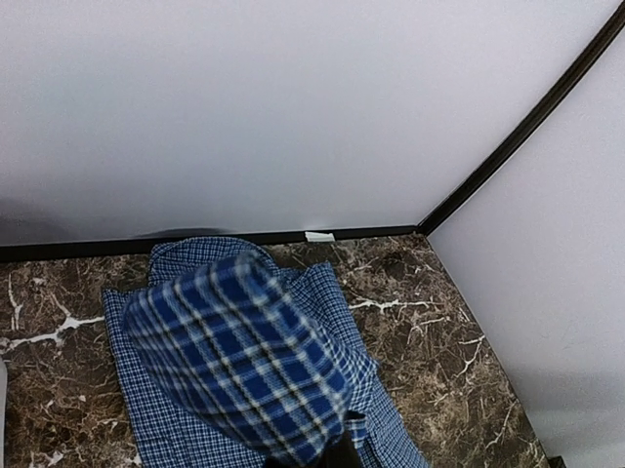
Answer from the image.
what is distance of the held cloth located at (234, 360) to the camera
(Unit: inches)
2.9

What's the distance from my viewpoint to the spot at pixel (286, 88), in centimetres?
33.8

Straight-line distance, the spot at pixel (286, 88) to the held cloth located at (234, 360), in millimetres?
324

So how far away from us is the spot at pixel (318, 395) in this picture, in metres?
0.076

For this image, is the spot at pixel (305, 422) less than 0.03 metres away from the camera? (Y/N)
N

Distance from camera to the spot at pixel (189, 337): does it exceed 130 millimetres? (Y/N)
N

